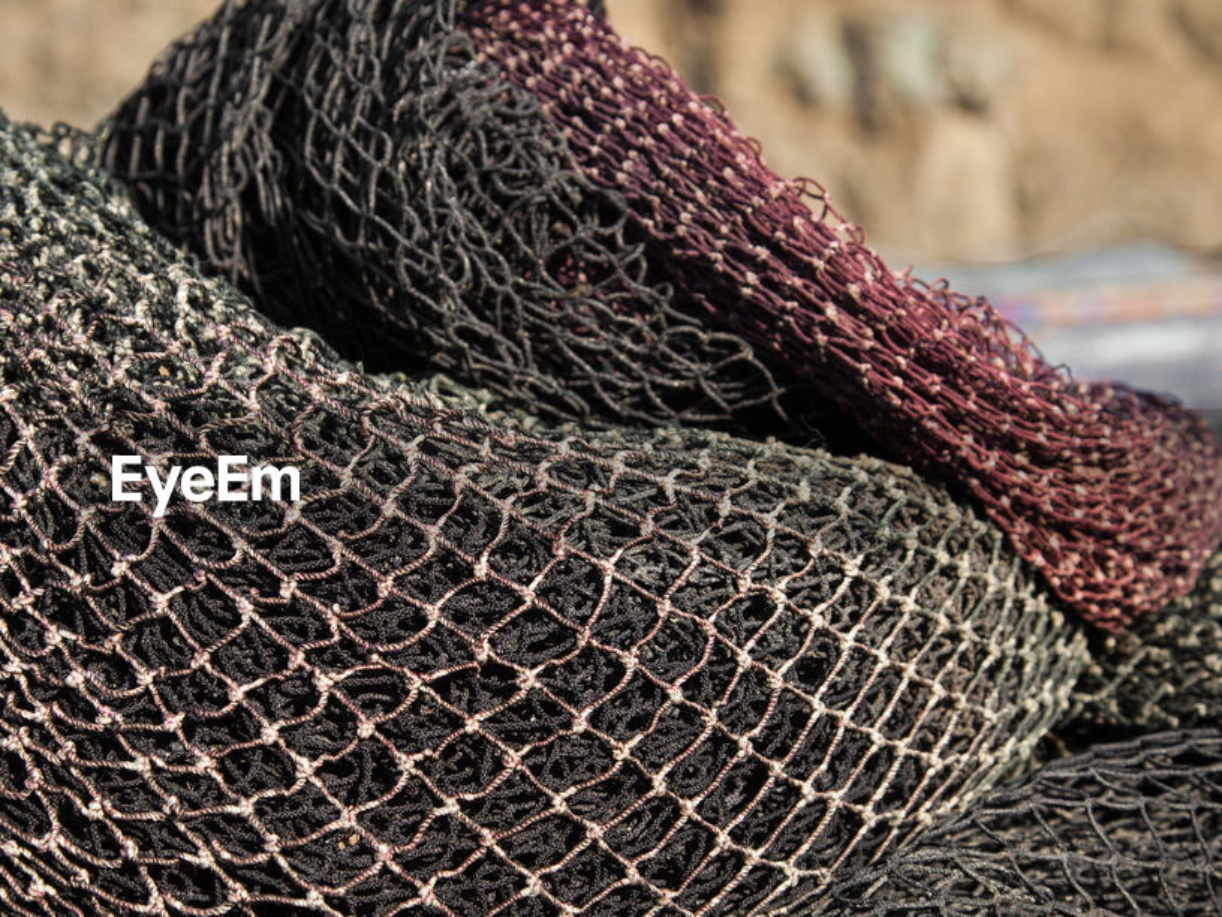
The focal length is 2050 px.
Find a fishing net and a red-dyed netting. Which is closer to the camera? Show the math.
Fishing net: at (181, 667), depth ≈ 76.5 cm
Red-dyed netting: at (879, 327), depth ≈ 84.9 cm
Depths: 76.5 < 84.9
Answer: fishing net
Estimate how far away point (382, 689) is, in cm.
77.3
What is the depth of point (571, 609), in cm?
78.2
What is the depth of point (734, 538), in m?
0.816
